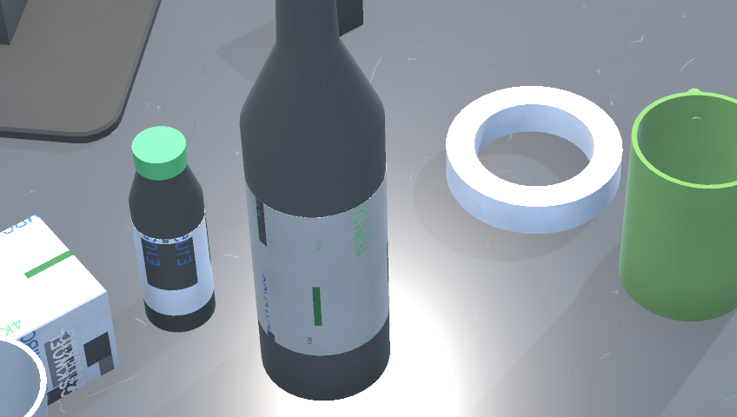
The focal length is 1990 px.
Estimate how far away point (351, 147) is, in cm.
101.1
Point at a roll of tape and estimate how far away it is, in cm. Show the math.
Location: (529, 201)
Edge pixels: (446, 159), (620, 159)
Apparent size = 620 - 446 = 174 px
Real size ≈ 10.9 cm
Depth = focal length × real size / apparent size = 1990 × 10.9 / 174 = 124.7 cm
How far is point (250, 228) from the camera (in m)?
1.08
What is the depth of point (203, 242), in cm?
114.5
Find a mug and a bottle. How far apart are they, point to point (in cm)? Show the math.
Mug: at (680, 216), depth ≈ 111.8 cm
Bottle: at (170, 233), depth ≈ 112.1 cm
Difference in the image plane ≈ 28.7 cm
Depth difference = 112.1 - 111.8 = 0.3 cm
Total distance = √(difference in the image plane² + depth difference²) = √(28.7² + 0.3²) = 28.7 cm
